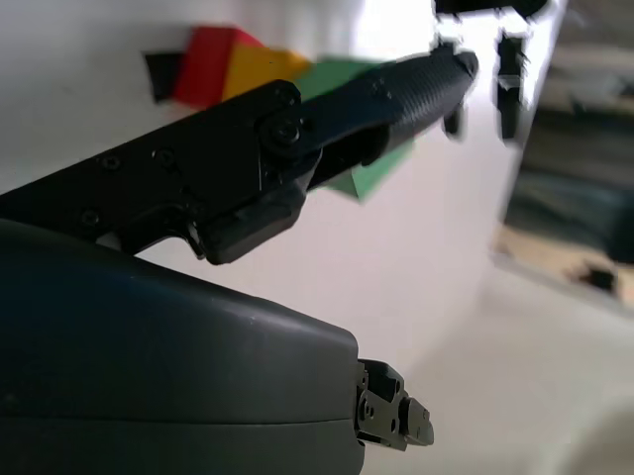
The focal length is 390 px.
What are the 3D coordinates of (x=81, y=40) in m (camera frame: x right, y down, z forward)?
(-0.127, -0.103, 0.200)

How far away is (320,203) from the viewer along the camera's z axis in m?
0.377

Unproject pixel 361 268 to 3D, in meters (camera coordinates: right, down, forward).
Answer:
(0.043, 0.036, 0.469)

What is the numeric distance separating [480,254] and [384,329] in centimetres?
28.5

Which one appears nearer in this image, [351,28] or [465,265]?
[351,28]

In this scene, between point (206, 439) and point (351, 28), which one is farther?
point (351, 28)

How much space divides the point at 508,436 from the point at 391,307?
1.547 ft

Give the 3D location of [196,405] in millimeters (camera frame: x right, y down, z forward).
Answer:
(-20, 26, 60)

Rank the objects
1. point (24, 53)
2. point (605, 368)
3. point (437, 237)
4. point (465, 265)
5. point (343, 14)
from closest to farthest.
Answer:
point (24, 53), point (343, 14), point (437, 237), point (465, 265), point (605, 368)

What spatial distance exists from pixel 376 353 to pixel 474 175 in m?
0.308

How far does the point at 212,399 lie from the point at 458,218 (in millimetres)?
591

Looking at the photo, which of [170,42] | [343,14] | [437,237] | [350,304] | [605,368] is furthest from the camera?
[605,368]

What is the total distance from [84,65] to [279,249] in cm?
20.7

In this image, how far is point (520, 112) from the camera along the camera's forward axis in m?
0.340

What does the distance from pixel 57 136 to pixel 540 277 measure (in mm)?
1291

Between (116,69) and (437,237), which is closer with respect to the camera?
(116,69)

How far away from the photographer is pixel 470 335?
994 mm

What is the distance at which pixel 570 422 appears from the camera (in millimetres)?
688

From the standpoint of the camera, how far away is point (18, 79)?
0.189m

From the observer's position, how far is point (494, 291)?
112.1 cm

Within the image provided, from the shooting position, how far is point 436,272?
624mm

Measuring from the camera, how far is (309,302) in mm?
425

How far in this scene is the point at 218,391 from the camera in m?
0.063
